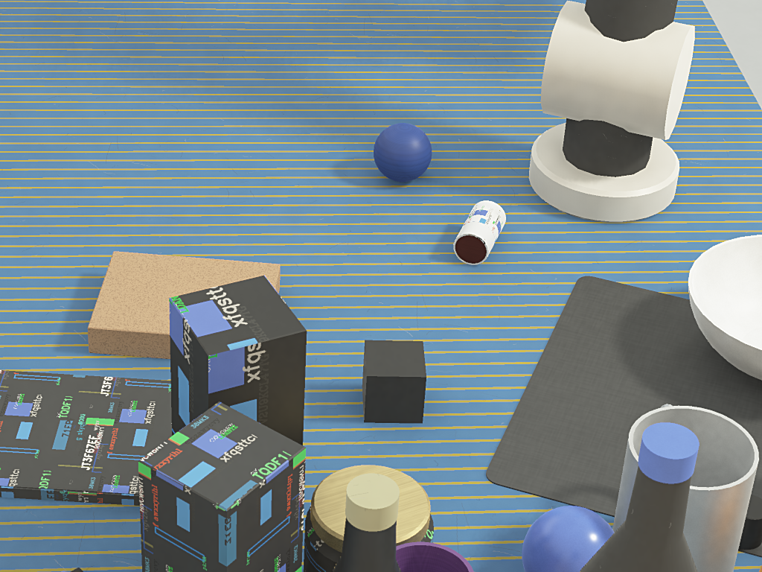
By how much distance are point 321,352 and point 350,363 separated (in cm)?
2.8

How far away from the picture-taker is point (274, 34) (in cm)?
194.4

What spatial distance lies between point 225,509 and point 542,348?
0.531m

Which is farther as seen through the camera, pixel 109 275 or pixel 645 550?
pixel 109 275

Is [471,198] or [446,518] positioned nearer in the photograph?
[446,518]

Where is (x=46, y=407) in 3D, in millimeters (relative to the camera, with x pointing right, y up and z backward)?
(-263, -95, -1378)

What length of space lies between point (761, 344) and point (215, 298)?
552 millimetres

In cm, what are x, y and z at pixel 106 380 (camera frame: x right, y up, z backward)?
(-22.1, -7.6, -140.8)

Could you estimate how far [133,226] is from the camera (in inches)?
63.53

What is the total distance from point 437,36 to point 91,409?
0.751m

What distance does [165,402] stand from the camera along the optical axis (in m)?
1.390

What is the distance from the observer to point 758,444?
1.401 m

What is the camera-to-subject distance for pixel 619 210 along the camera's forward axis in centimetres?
165.0

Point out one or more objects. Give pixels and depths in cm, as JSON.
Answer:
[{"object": "cube", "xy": [394, 381], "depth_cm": 137.6}, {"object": "battery", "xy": [479, 232], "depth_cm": 157.7}]

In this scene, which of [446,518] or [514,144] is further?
[514,144]

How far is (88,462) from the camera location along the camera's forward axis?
132.6cm

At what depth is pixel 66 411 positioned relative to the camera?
137.5cm

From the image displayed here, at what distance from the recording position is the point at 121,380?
4.627ft
